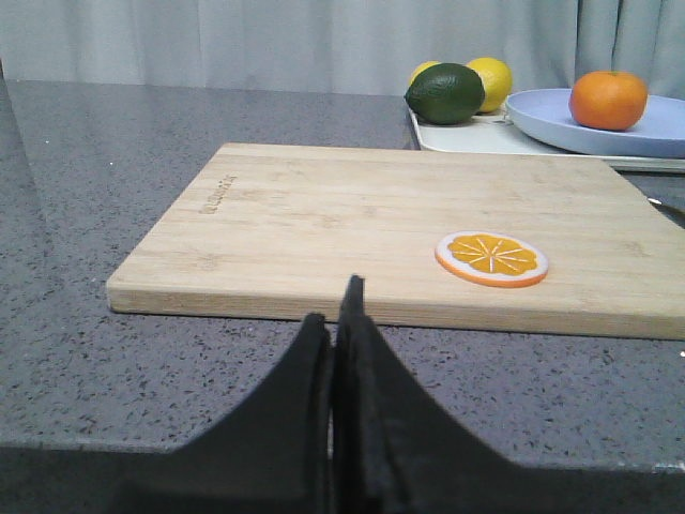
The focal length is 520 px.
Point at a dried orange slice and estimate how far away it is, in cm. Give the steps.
Location: (484, 257)
Edges: (436, 249), (547, 269)
Apparent size = √((547 − 436)² + (269 − 249)²) = 113 px
Real size ≈ 5.7 cm
Depth = focal length × real size / apparent size = 520 × 5.7 / 113 = 26.2 cm
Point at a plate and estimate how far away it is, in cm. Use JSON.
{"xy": [634, 141], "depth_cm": 46.1}
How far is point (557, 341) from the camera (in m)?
0.250
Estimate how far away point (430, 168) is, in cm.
42.2
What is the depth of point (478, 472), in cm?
6.4
